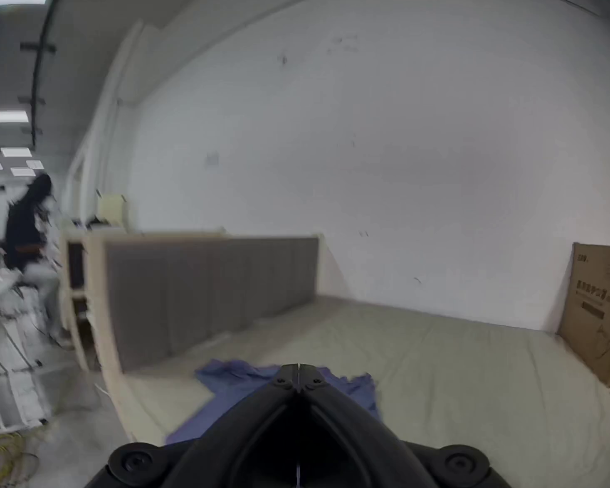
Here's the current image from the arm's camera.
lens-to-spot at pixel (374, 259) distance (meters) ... 1.3
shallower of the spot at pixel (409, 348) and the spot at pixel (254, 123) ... spot at pixel (409, 348)
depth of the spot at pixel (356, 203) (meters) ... 1.3
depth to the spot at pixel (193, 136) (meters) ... 2.1
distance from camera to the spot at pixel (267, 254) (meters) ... 1.0
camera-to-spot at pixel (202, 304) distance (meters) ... 0.7
